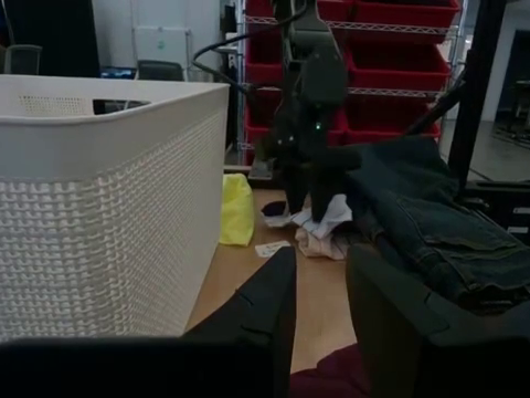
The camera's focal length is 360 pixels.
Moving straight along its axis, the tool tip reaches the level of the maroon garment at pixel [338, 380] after 119 millimeters.
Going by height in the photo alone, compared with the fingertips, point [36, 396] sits lower.
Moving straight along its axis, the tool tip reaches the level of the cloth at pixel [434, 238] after 303 millimeters.
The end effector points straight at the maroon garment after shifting 25 millimeters right and 172 millimeters down.
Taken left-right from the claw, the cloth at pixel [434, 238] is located 163 millimeters right.
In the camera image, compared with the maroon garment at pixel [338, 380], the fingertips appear higher.
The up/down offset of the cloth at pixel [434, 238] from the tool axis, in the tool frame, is 137 millimeters down.
